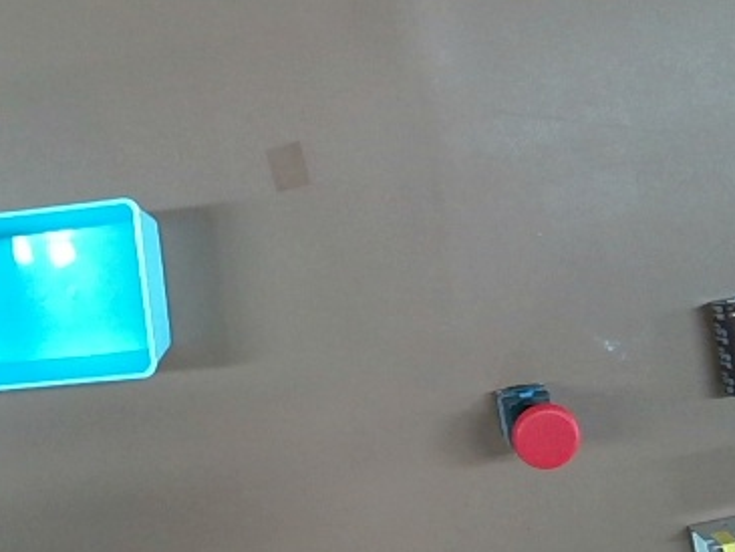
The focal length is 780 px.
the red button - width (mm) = 39
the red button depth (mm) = 453
